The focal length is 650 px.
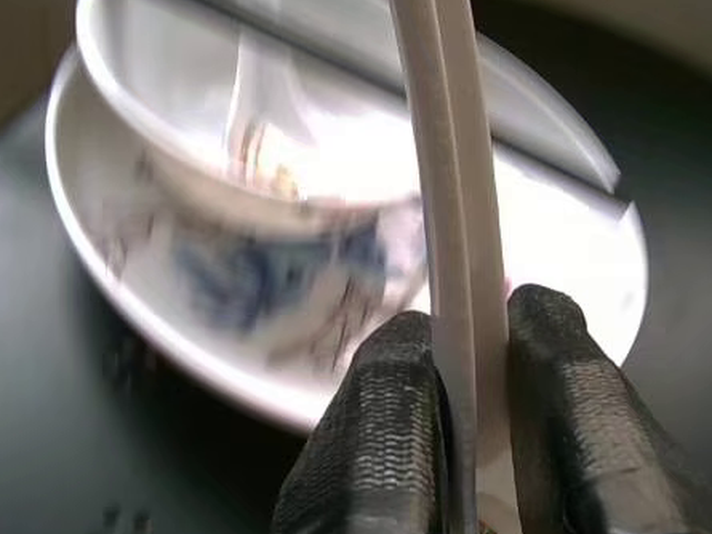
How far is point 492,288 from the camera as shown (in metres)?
0.078

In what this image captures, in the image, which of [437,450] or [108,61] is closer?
[437,450]

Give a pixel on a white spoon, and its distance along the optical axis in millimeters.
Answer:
[439, 147], 75 millimeters

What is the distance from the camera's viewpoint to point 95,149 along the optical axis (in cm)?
21.0

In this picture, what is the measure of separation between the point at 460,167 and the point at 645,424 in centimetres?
3.5

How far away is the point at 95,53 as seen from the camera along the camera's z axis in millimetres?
194

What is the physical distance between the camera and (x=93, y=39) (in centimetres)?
19.7

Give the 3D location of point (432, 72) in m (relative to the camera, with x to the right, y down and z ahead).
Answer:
(0.009, -0.022, 0.075)

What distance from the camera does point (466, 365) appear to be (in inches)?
3.04

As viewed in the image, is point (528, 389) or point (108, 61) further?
point (108, 61)

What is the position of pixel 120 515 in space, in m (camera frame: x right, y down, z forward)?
(-0.062, 0.066, 0.174)

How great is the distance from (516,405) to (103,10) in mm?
189

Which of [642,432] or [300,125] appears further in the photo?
[300,125]

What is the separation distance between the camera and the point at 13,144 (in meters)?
0.238

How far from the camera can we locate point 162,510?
17.7 cm

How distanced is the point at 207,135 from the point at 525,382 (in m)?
0.179

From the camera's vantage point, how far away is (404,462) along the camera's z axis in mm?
60

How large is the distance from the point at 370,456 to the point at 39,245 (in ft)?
0.617
